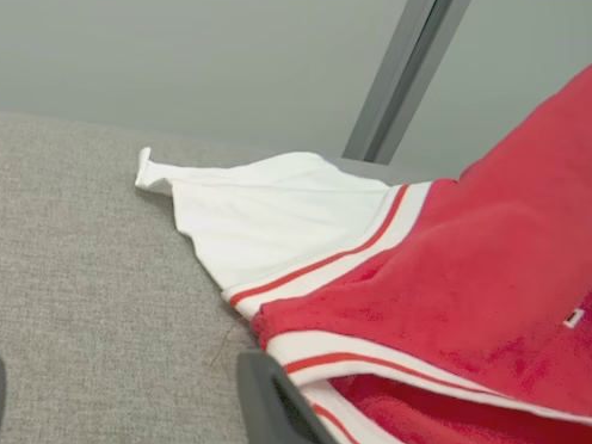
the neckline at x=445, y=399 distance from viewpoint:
19.3 cm
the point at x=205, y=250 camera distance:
23.6 cm
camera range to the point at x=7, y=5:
52.5 cm
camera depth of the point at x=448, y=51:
69.9 cm
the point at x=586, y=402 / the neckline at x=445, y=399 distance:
4.8 cm
